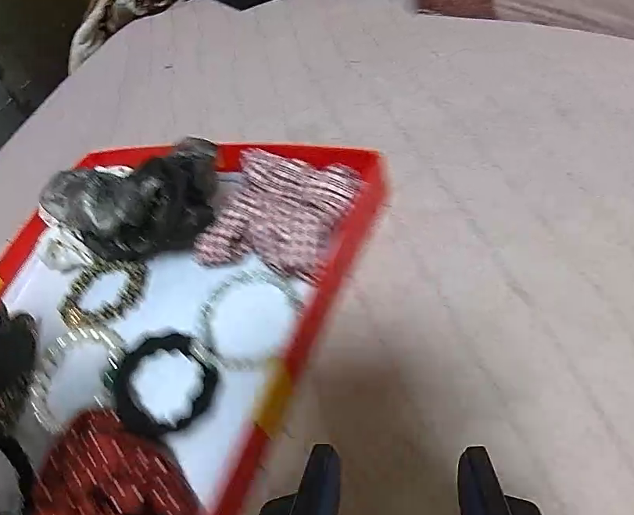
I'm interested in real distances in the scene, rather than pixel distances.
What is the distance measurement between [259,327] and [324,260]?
1.75 inches

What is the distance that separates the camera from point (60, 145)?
1.612ft

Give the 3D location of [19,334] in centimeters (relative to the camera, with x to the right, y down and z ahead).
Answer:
(-11.1, 2.3, 15.2)

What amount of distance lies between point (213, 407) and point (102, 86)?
0.522 meters

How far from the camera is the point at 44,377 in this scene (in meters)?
0.246

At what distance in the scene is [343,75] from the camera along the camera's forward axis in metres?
0.387

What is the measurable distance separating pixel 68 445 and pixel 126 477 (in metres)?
0.035

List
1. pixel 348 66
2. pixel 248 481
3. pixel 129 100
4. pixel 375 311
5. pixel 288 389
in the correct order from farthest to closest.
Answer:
1. pixel 129 100
2. pixel 348 66
3. pixel 375 311
4. pixel 288 389
5. pixel 248 481

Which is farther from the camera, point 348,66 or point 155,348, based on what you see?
point 348,66

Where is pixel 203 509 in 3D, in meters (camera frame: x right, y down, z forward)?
(-0.050, 0.099, 0.173)

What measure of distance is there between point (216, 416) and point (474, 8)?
46.2 cm

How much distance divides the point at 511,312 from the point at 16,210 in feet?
1.530

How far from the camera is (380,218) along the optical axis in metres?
0.258

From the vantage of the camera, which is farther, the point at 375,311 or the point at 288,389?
the point at 375,311

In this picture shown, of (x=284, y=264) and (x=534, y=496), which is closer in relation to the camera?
(x=534, y=496)

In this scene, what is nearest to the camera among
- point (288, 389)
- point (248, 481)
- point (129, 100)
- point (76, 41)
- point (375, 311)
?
point (248, 481)

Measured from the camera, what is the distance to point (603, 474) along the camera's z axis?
0.141 meters

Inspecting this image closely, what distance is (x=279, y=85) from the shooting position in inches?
15.81

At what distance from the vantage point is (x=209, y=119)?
15.66 inches

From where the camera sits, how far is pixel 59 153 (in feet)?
1.560

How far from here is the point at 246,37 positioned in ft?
1.604

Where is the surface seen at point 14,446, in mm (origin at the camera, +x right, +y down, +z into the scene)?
(-160, 87, 198)

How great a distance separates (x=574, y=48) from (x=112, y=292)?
40.0 centimetres
